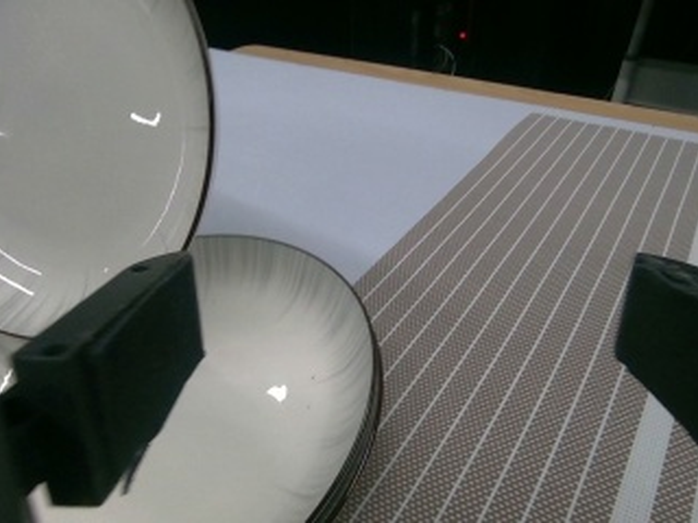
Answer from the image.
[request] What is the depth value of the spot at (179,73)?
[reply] 201 mm.
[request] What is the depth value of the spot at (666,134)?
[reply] 377 mm.
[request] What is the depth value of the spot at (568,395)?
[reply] 199 mm.
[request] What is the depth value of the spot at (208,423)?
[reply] 199 mm.
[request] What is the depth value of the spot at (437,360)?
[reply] 219 mm.
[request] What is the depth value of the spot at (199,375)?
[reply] 217 mm.
